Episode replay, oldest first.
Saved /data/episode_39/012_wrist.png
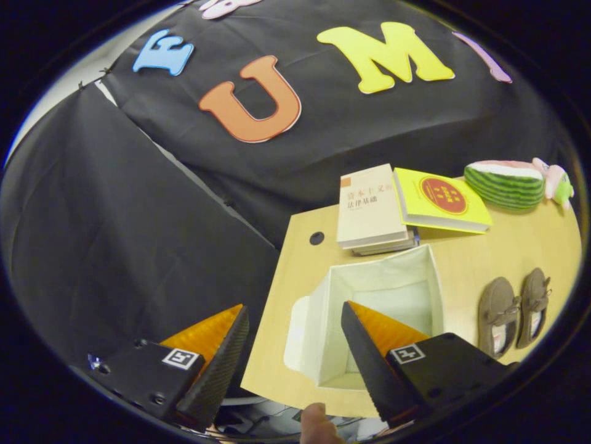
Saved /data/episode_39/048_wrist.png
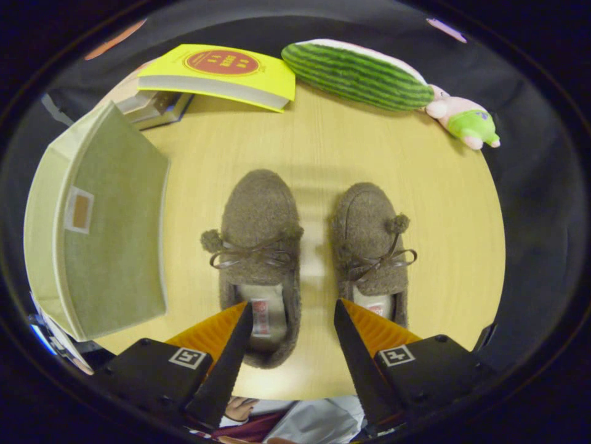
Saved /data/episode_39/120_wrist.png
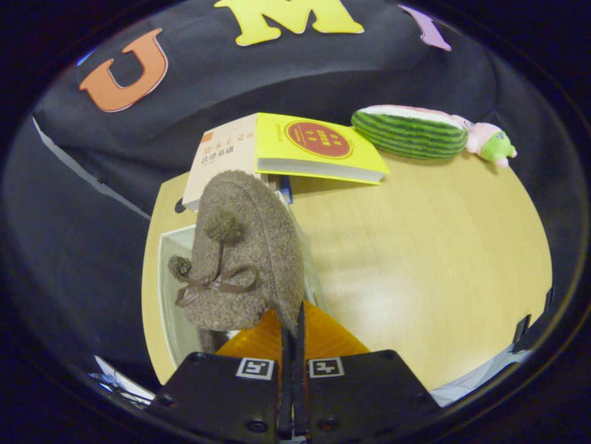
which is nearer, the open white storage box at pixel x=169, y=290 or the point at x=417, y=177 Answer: Looks like the open white storage box at pixel x=169, y=290.
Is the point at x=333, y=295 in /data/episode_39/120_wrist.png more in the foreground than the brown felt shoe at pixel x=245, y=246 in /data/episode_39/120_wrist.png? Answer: No
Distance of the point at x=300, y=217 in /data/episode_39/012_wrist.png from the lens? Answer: The camera is 31.6 in from the point at x=300, y=217 in /data/episode_39/012_wrist.png.
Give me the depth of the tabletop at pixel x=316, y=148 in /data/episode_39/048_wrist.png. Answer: About 10.9 in.
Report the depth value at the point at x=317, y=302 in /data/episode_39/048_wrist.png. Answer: That's 8.5 in.
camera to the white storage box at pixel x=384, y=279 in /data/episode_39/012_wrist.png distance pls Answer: The camera is 14.9 in from the white storage box at pixel x=384, y=279 in /data/episode_39/012_wrist.png.
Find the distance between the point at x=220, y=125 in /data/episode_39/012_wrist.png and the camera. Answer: It's 24.5 in away.
